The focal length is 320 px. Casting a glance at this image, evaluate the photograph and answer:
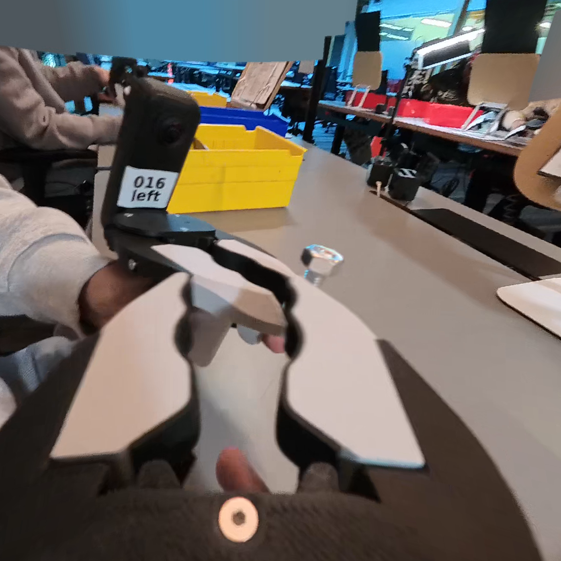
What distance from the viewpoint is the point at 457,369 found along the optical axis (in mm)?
323

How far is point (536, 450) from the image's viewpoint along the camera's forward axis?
0.858ft

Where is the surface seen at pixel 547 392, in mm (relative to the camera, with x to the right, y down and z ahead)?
(232, 101, 317)

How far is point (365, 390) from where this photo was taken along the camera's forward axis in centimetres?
8.1

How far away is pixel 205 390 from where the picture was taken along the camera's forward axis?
24.9cm

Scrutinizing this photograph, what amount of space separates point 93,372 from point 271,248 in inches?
16.02

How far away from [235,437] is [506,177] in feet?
6.785

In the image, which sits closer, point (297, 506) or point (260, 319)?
point (297, 506)

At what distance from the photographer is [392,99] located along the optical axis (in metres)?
2.600

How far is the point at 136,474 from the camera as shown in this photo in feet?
0.196

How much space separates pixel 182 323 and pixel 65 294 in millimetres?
199

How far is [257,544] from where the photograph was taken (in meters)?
0.046

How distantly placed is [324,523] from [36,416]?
0.061 m

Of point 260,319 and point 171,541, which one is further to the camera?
point 260,319

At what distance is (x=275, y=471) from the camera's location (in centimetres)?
20.7

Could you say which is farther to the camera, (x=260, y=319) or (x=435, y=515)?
(x=260, y=319)

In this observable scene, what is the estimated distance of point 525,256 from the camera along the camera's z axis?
58.1cm

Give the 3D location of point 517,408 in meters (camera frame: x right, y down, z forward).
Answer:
(0.194, 0.109, 0.295)

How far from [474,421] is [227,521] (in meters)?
0.285

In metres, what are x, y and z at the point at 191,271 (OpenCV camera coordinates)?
(-0.046, -0.004, 0.159)

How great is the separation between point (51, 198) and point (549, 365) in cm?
116.1
